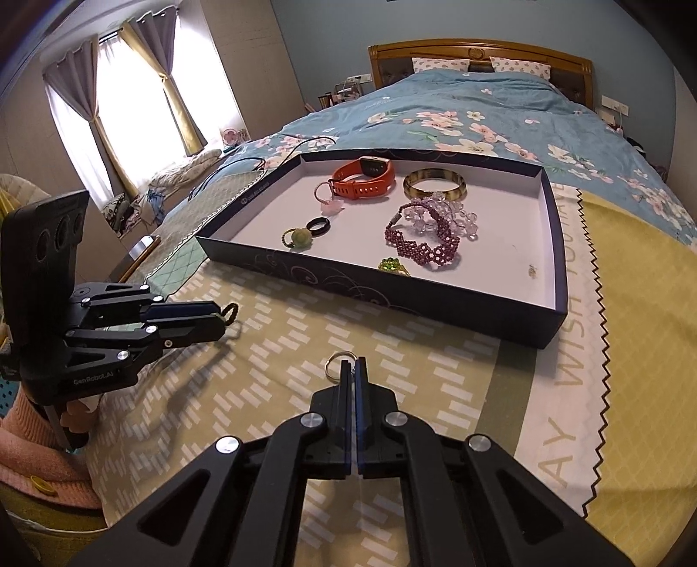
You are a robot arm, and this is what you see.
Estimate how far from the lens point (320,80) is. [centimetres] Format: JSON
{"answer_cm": 201.2}
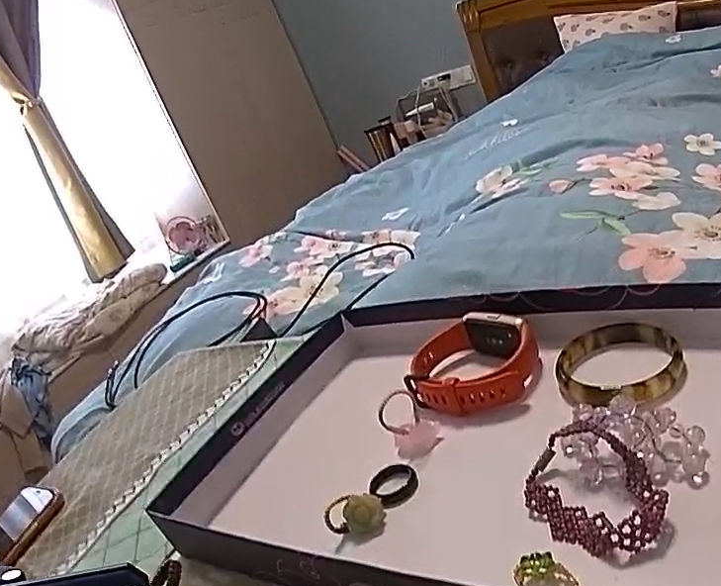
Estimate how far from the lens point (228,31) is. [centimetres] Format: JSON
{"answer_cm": 267.6}
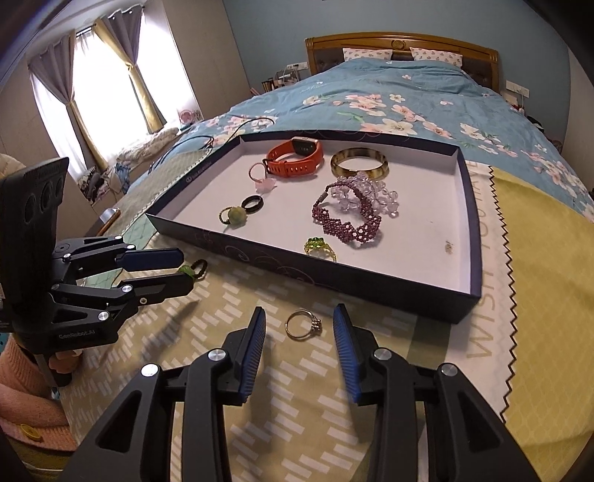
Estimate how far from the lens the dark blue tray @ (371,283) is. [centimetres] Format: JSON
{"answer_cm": 11.6}
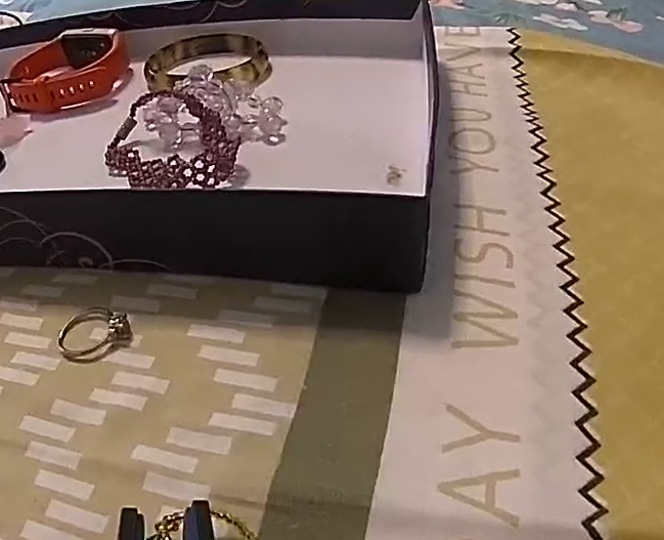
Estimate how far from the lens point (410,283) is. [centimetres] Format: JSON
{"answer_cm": 17.7}
